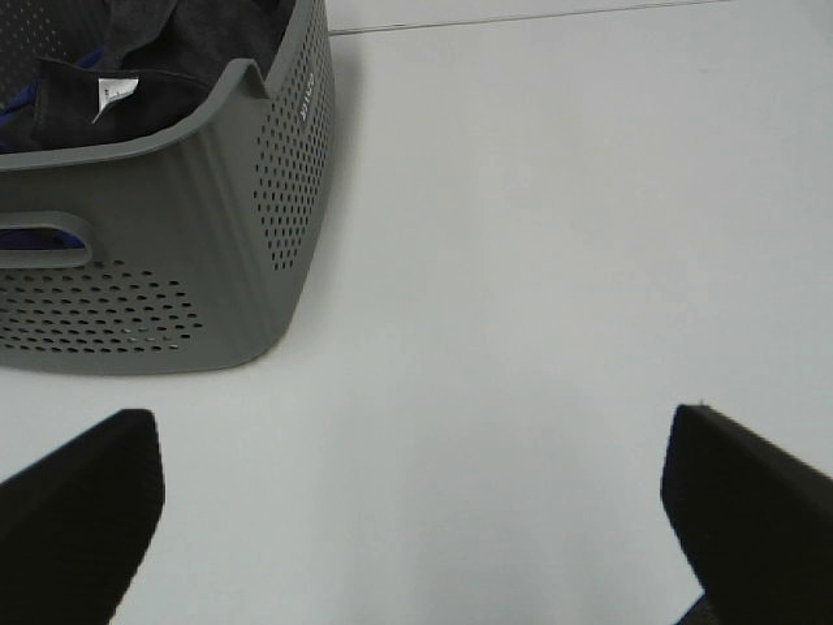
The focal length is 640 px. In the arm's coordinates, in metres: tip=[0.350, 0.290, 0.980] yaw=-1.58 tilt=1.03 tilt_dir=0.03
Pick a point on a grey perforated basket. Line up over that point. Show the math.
Grey perforated basket: at (210, 261)
Spot straight below the gripper: below the image
Offset right in the image: about -0.113 m
Offset up in the image: about 0.169 m
Image right, in the arm's axes = (cos(yaw), sin(yaw)) = (cos(-1.58), sin(-1.58)) = (-0.009, -1.000)
Image up, in the arm's axes = (-sin(yaw), cos(yaw)) = (1.000, -0.009)
Move = offset right * image right + offset up * image up = -0.113 * (-0.009, -1.000) + 0.169 * (1.000, -0.009) = (0.170, 0.111) m
Goal = tip + move = (0.350, 0.290) + (0.170, 0.111) = (0.520, 0.401) m
Distance to move = sqrt(0.170^2 + 0.111^2) = 0.203 m
Lined up already (within 0.02 m)? 0.203 >= 0.02, so no
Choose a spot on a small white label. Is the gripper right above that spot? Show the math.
Small white label: at (115, 91)
Spot straight below the gripper: below the image
Offset right in the image: about -0.206 m
Offset up in the image: about 0.319 m
Image right, in the arm's axes = (cos(yaw), sin(yaw)) = (cos(-1.58), sin(-1.58)) = (-0.009, -1.000)
Image up, in the arm's axes = (-sin(yaw), cos(yaw)) = (1.000, -0.009)
Move = offset right * image right + offset up * image up = -0.206 * (-0.009, -1.000) + 0.319 * (1.000, -0.009) = (0.321, 0.203) m
Goal = tip + move = (0.350, 0.290) + (0.321, 0.203) = (0.671, 0.493) m
Distance to move = sqrt(0.321^2 + 0.203^2) = 0.380 m
Lined up (within 0.02 m)? 0.380 >= 0.02, so no
